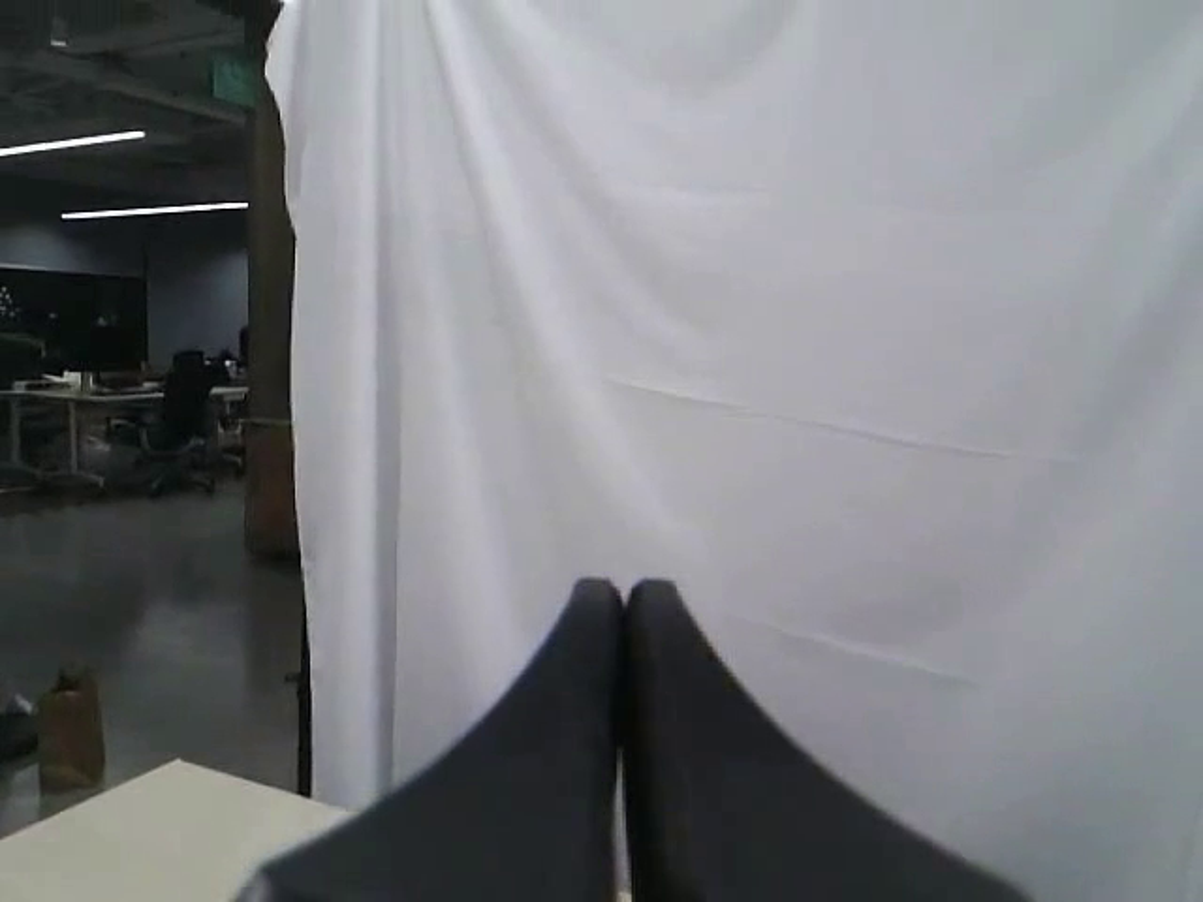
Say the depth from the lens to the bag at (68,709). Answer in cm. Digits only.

247

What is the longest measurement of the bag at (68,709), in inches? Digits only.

12

